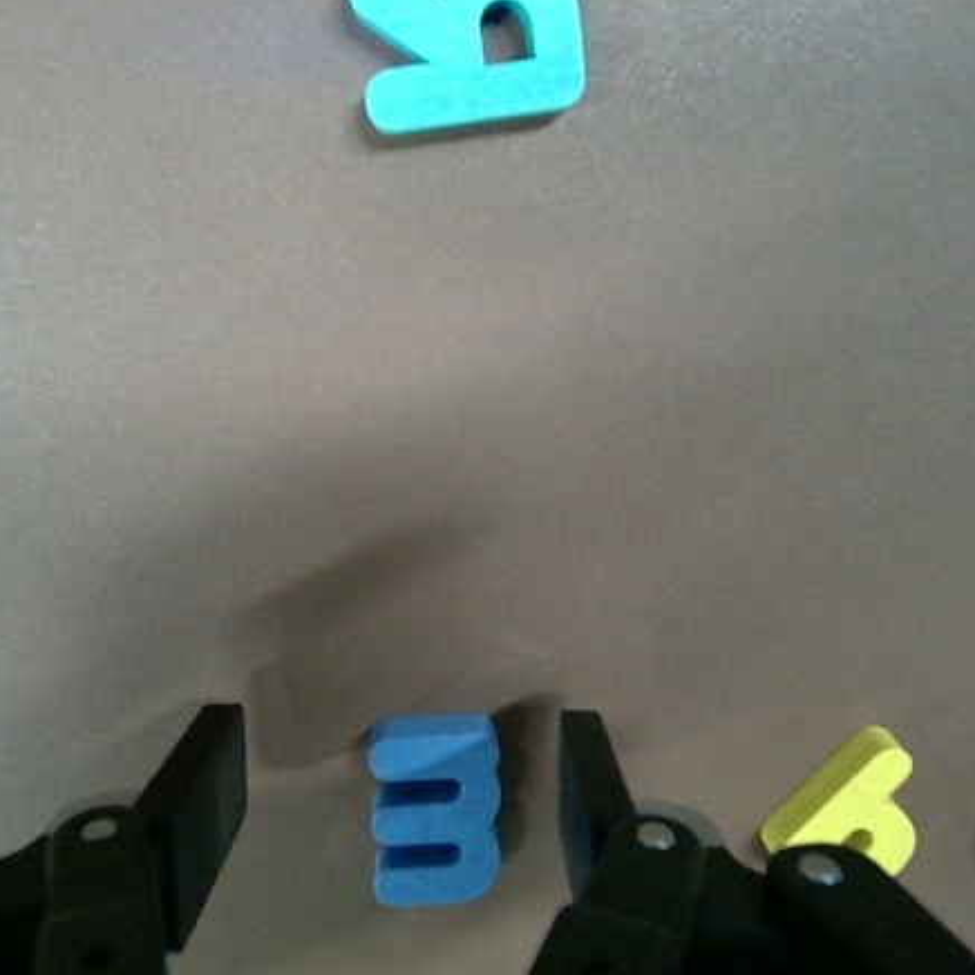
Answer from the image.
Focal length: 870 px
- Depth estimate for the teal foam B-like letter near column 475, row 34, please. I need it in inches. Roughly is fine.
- The teal foam B-like letter near column 475, row 34 sits about 5 inches away.
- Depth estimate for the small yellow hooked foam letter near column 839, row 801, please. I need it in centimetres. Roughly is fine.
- About 17 centimetres.
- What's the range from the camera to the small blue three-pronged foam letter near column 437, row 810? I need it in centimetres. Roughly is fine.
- About 16 centimetres from the camera.
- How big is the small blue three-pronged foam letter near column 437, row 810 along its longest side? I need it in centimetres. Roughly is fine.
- Looks like 4 centimetres.
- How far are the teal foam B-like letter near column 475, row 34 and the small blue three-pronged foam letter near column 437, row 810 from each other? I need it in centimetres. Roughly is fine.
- Around 13 centimetres.
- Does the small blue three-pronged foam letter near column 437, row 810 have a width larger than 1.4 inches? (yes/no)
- No
